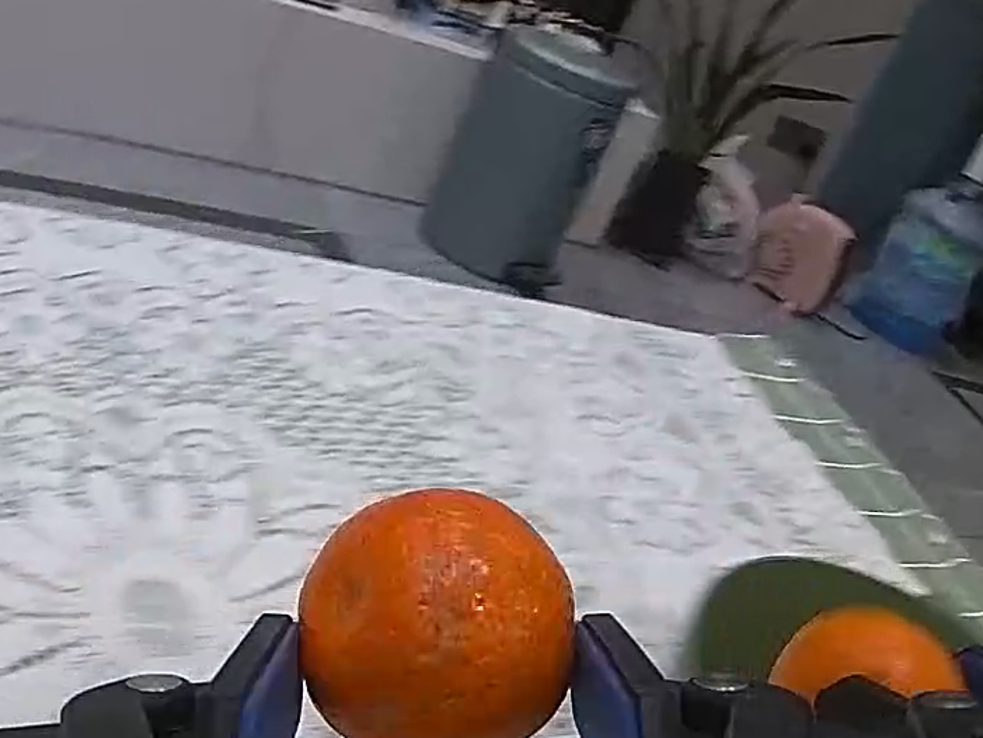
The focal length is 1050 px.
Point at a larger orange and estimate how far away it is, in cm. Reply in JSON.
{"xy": [438, 609], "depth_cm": 13.7}
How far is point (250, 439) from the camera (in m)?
0.45
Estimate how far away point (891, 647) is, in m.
0.18
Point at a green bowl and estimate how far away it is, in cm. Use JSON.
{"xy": [749, 616], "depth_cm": 36.5}
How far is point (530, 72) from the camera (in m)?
1.66
